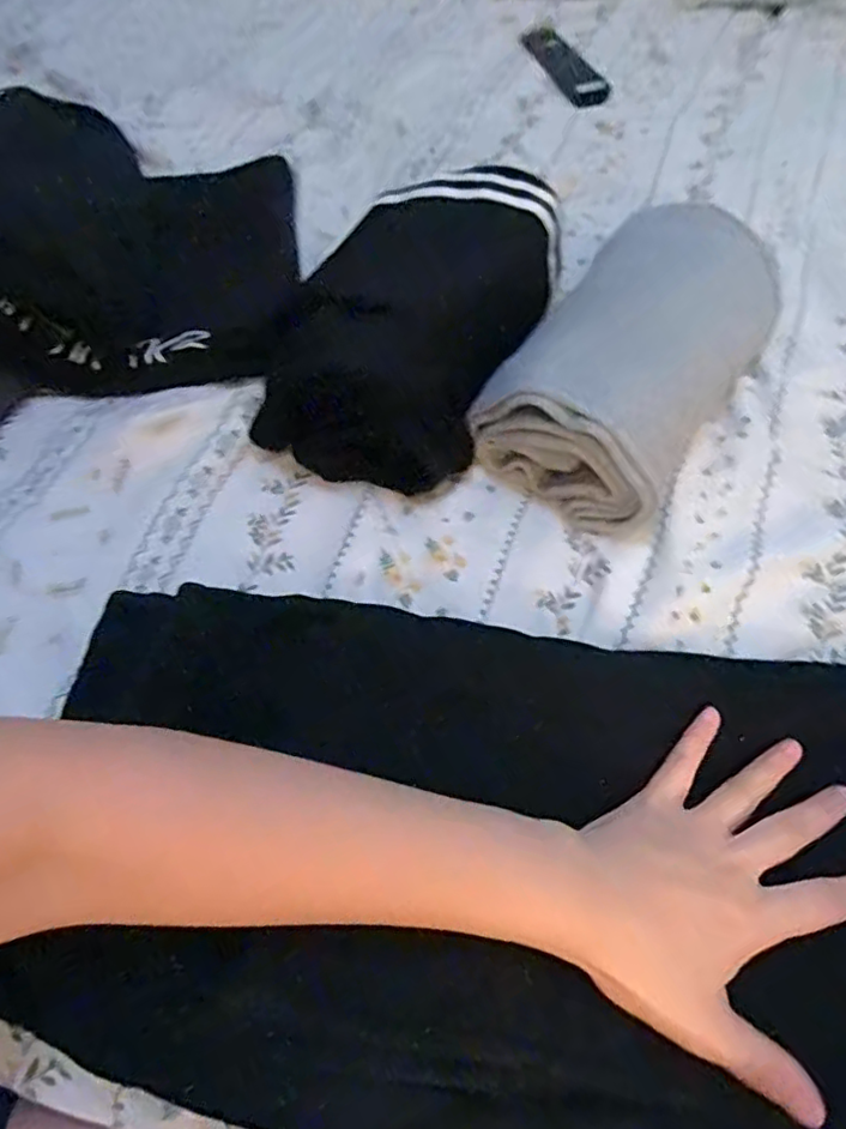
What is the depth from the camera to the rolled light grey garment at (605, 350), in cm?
47.9
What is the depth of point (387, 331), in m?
0.441
